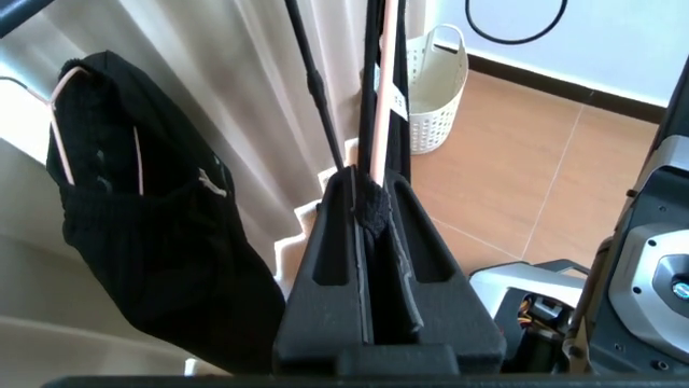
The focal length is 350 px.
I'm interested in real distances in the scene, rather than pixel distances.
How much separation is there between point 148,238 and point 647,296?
1.752ft

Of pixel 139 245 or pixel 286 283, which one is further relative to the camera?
pixel 286 283

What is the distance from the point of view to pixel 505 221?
1.33 metres

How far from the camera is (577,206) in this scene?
131.4 cm

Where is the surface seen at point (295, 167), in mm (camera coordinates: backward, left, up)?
(-1201, 156, 93)

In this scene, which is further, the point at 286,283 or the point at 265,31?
the point at 286,283

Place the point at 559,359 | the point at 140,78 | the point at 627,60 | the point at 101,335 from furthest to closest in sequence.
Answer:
the point at 627,60 → the point at 559,359 → the point at 101,335 → the point at 140,78

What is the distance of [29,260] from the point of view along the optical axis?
0.56 m

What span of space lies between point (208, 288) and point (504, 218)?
1216mm

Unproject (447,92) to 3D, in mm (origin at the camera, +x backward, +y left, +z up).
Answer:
(-1430, -436, 422)

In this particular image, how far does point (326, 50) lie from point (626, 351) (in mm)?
940

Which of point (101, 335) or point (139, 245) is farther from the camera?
point (101, 335)

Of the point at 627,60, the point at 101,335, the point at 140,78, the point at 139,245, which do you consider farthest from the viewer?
the point at 627,60

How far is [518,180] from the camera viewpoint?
1403 millimetres

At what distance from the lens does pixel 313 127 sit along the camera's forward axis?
46.09 inches

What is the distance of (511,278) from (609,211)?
602mm

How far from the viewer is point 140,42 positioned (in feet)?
1.82

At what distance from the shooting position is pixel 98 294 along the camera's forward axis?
0.71 m

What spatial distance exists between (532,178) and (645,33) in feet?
1.94

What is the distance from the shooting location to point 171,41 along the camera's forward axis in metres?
0.60

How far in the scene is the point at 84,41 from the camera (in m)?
0.48

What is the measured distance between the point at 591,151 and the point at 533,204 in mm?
348

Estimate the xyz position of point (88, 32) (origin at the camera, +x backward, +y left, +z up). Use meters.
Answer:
(-0.484, 0.353, 0.227)
